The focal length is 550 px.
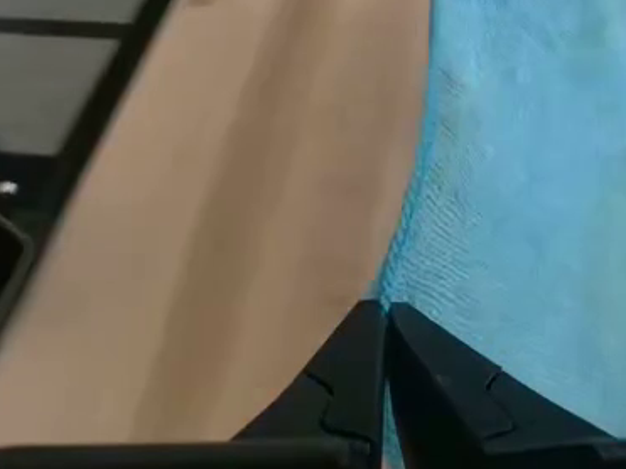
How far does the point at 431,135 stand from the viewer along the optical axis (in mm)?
219

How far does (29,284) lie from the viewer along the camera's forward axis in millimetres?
239

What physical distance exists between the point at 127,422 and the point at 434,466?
0.516ft

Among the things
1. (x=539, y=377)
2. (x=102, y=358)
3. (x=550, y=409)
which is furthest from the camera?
(x=102, y=358)

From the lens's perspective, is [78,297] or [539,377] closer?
[539,377]

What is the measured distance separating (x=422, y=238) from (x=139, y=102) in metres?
0.17

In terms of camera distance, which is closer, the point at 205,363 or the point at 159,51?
the point at 205,363

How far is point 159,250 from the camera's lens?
238 mm

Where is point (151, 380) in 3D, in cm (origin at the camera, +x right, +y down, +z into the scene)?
(-6.0, 5.5, 20.9)

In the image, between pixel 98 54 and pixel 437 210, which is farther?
pixel 98 54

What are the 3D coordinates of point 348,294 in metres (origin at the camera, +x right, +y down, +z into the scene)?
(0.014, 0.023, 0.215)

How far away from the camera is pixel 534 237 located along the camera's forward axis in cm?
20.1

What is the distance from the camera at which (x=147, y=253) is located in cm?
23.8

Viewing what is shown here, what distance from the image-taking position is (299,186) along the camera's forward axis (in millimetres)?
244

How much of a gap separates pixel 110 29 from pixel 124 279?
16.4cm

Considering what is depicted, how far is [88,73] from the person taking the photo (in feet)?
0.99

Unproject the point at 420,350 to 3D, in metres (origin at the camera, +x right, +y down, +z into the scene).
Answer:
(0.016, 0.017, 0.083)

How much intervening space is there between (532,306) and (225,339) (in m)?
0.11

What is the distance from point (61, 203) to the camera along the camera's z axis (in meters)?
0.26

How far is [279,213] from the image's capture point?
0.24 m

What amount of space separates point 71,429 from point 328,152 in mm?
152

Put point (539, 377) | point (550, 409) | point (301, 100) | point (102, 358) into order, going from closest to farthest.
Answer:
1. point (550, 409)
2. point (539, 377)
3. point (102, 358)
4. point (301, 100)

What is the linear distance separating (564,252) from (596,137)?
0.187 ft
